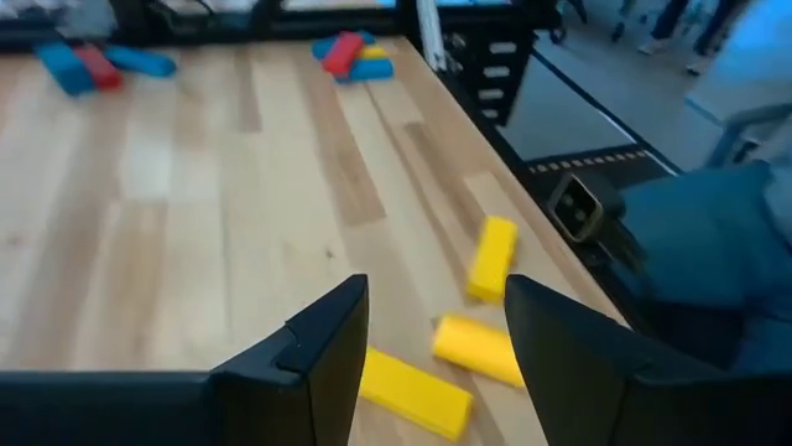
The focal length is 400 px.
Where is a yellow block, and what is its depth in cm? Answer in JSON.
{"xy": [430, 402], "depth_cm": 22.7}
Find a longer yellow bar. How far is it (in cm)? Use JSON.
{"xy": [488, 274], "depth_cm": 29.4}
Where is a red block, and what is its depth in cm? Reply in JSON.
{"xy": [339, 60], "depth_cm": 48.6}
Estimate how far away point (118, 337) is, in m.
0.252
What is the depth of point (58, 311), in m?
0.260
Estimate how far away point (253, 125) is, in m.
0.420
